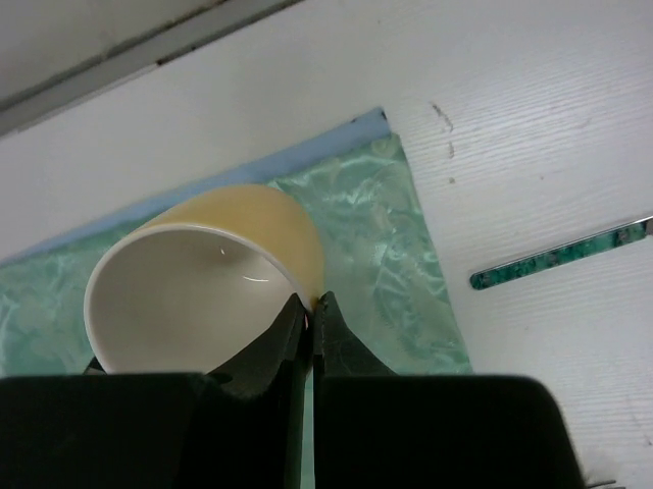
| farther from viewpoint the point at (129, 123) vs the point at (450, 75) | point at (129, 123) |
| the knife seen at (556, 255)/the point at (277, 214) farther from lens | knife seen at (556, 255) |
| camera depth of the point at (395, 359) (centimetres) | 32.3 |
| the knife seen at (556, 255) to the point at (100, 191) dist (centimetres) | 40.3 |
